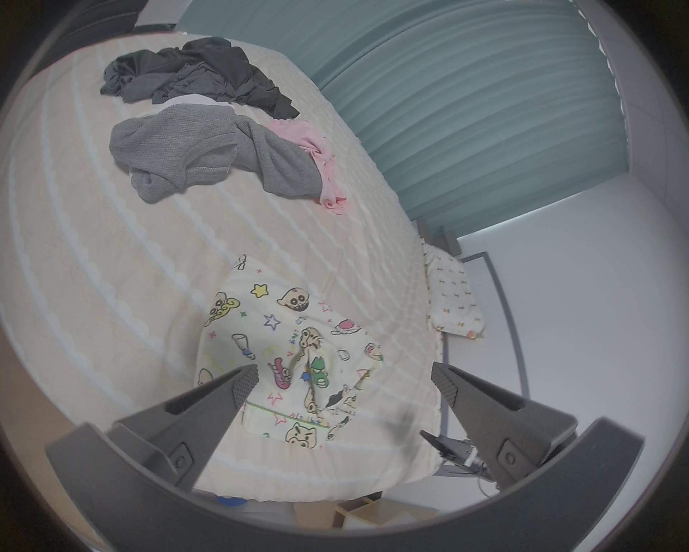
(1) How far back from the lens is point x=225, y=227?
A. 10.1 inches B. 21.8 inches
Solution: A. 10.1 inches
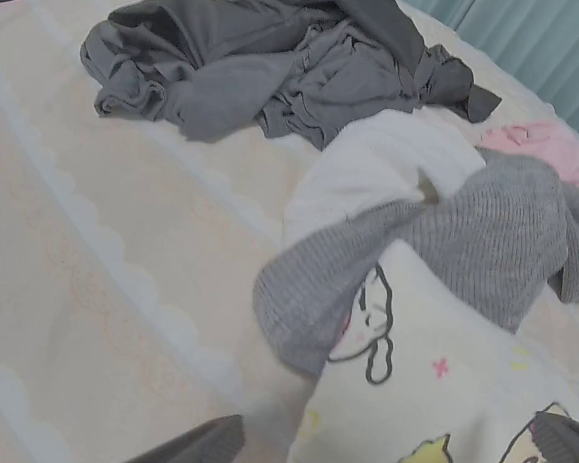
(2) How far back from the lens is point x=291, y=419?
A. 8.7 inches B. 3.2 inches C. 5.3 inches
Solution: C. 5.3 inches
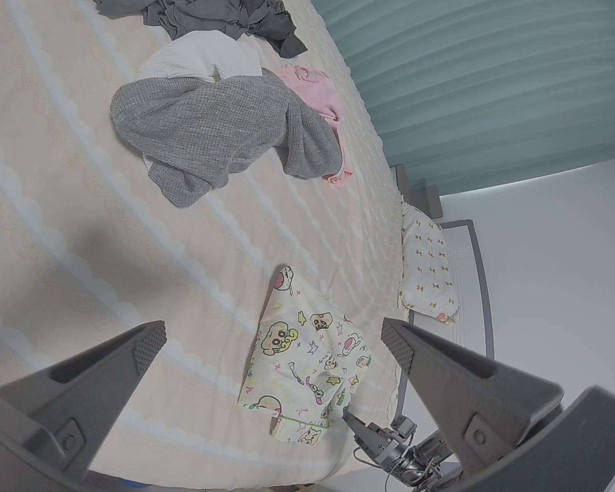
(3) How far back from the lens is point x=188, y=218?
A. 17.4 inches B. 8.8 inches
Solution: B. 8.8 inches
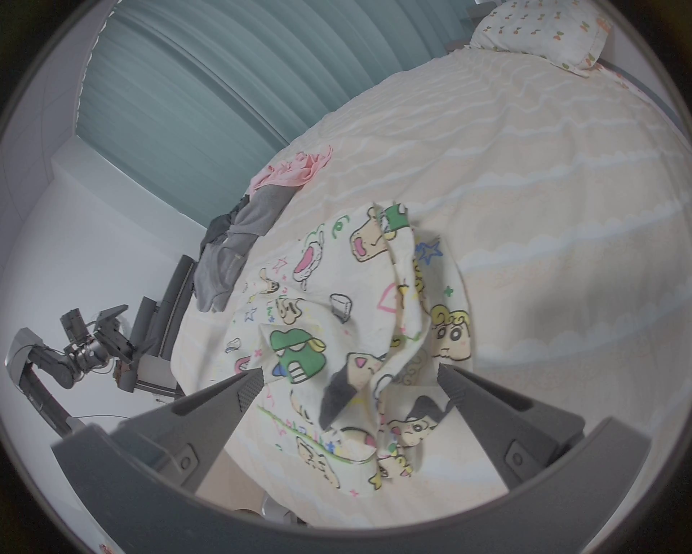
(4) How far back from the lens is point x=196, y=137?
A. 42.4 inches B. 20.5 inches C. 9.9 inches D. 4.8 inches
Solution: A. 42.4 inches
